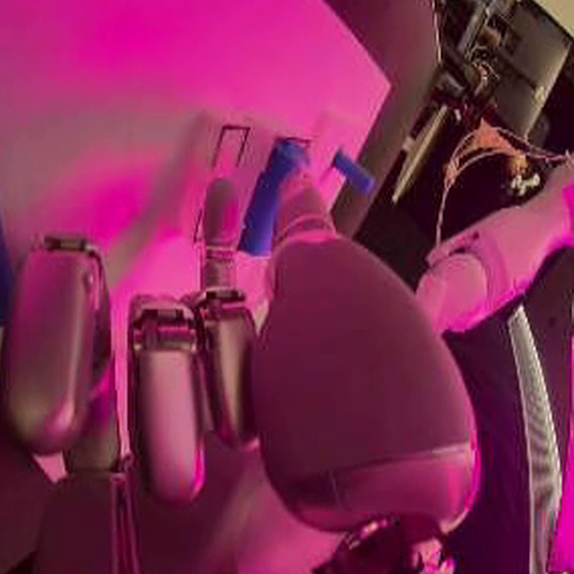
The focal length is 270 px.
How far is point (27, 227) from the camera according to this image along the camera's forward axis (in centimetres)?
6.8

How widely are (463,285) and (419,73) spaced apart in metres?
0.30

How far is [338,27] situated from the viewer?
0.14 meters

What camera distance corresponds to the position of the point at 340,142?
0.839 ft

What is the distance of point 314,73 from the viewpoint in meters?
0.16

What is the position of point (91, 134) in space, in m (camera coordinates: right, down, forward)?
(-0.067, -0.042, 0.073)

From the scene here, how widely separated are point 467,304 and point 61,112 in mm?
432

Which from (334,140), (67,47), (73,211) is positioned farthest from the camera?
(334,140)

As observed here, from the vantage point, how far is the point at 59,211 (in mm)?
76

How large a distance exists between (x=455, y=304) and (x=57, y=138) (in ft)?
1.37

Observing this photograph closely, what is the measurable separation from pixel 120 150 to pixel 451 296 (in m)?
0.39

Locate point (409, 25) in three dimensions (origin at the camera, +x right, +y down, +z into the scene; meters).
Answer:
(0.145, -0.235, 0.237)

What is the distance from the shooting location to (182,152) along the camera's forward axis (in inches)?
4.41

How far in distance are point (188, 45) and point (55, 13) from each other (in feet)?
0.17

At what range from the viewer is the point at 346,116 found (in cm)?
23.2

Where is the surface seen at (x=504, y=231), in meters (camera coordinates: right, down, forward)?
(0.348, -0.065, 0.354)

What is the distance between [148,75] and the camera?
0.254 ft

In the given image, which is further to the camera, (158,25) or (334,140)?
(334,140)

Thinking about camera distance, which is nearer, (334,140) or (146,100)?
(146,100)

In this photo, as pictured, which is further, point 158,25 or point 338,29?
point 338,29

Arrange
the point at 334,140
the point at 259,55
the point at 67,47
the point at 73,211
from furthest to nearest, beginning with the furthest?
the point at 334,140, the point at 259,55, the point at 73,211, the point at 67,47

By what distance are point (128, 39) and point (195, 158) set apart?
0.06m

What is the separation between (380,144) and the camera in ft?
1.37
